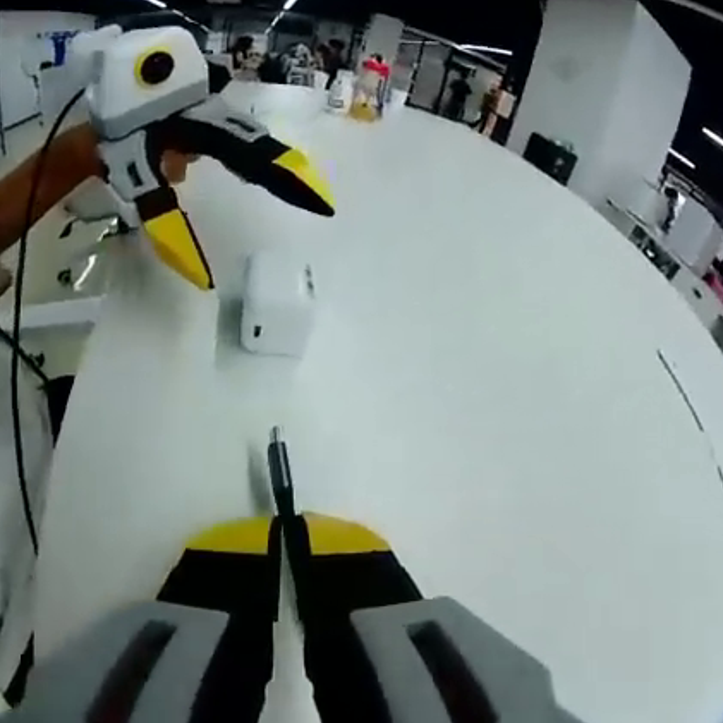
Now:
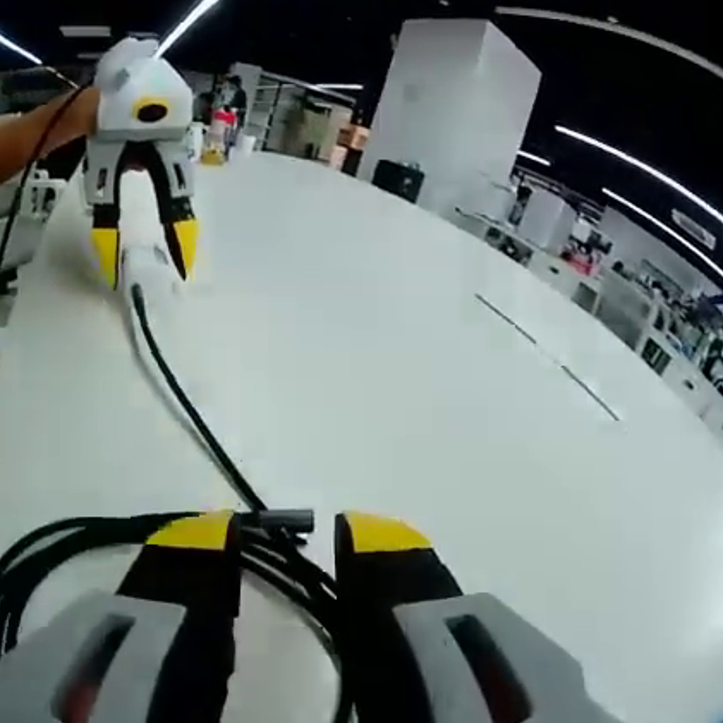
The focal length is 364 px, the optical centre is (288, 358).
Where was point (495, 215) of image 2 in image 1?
[643, 215]
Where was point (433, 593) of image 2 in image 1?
on the gripper
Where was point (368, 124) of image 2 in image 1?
[519, 93]
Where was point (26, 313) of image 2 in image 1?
[107, 343]
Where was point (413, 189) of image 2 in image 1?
[564, 171]
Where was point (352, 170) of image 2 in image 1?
[502, 140]
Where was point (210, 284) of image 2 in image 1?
[378, 313]
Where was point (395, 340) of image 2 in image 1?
[591, 434]
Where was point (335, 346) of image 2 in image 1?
[532, 447]
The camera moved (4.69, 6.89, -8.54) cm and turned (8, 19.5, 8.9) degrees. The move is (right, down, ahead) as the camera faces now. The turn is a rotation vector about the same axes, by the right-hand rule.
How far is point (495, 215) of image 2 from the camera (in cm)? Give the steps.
Same point in image 1: (643, 215)
Lens distortion: too large to triangulate
Estimated depth ≈ 234.0 cm
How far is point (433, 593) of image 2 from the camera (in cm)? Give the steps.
Same point in image 1: it moves with the camera, so can't triangulate
Estimated depth ≈ 6.3 cm
